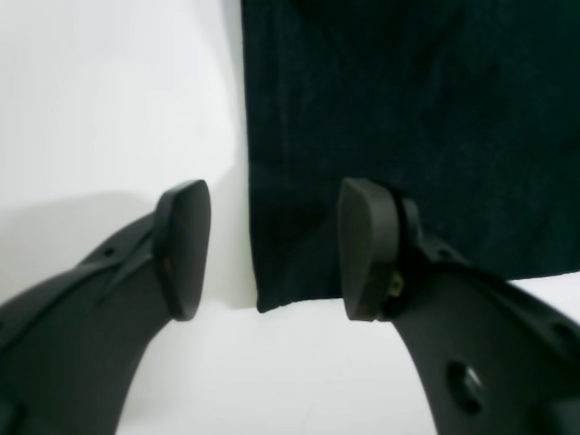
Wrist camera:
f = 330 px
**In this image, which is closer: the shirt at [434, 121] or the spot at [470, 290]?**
The spot at [470, 290]

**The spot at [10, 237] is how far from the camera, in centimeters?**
13.5 centimeters

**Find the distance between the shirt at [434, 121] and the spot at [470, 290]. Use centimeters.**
11.4 centimeters

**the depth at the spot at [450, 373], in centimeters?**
7.2 centimeters

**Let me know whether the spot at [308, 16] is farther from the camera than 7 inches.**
No

